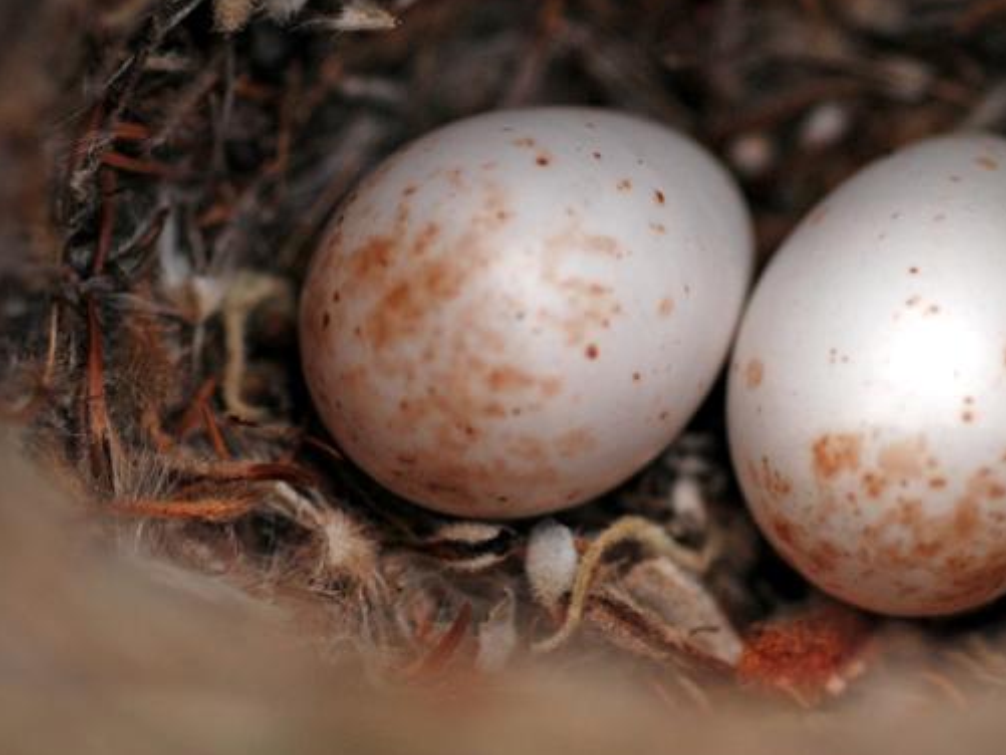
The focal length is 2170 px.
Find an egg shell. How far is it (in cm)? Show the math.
Position in the image: (932, 378)
Edges: (866, 607), (1002, 139)
Apparent size = √((1002 - 866)² + (607 - 139)²) = 487 px
Physical size ≈ 1.6 cm
Depth = focal length · physical size / apparent size = 2170 · 1.6 / 487 = 7.1 cm
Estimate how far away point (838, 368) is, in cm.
7.1
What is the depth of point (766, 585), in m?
0.08
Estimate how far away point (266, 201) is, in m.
0.08
